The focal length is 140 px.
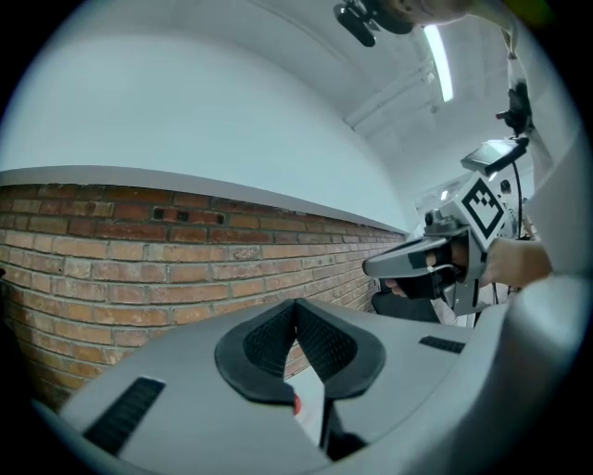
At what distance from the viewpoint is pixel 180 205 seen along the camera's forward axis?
0.349m

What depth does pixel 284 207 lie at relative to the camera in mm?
541

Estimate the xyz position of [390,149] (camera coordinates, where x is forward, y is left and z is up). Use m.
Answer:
(2.107, -1.807, 1.641)

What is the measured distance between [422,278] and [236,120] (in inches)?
25.17

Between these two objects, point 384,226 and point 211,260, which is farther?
point 384,226

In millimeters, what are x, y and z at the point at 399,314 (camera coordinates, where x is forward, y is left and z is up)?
(684, -650, -488)

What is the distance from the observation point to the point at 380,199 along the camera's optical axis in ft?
3.887

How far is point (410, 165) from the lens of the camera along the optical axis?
2161 millimetres

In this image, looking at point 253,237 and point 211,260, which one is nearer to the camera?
point 211,260

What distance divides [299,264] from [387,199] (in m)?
1.454

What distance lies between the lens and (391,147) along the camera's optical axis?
206.7 cm

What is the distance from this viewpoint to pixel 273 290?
1.570 feet

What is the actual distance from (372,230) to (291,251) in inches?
37.46

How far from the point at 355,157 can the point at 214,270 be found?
1.304 meters

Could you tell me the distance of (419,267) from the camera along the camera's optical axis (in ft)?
0.385

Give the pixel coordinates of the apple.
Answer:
(296, 404)

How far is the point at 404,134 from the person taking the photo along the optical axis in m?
1.750

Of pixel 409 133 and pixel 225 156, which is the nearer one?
pixel 225 156
